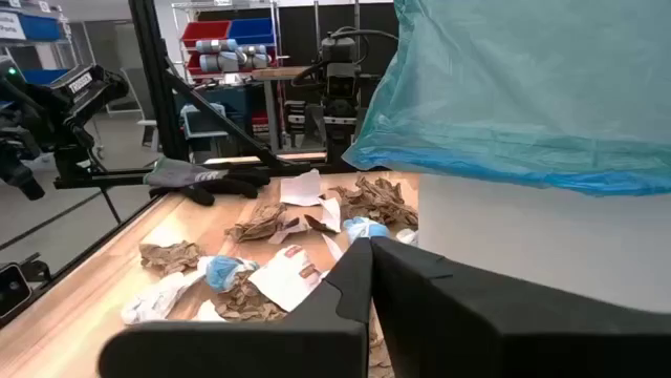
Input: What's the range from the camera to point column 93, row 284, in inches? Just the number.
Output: 16.2
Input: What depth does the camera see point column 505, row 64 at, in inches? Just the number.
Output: 7.3
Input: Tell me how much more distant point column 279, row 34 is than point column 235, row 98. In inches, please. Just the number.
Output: 18.7
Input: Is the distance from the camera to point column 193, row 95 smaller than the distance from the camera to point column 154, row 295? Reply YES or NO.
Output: NO
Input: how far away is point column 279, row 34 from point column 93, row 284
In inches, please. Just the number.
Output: 125.4
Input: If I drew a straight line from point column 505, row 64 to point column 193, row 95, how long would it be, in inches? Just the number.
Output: 25.7
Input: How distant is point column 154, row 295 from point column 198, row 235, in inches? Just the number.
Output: 6.7
